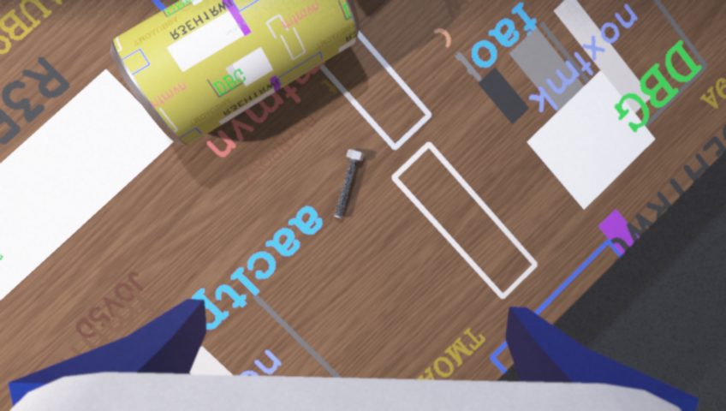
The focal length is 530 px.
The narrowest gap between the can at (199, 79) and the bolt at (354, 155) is 0.056 m.
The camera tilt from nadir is 10°.
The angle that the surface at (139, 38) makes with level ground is 38°.
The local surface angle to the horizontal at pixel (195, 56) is 4°.
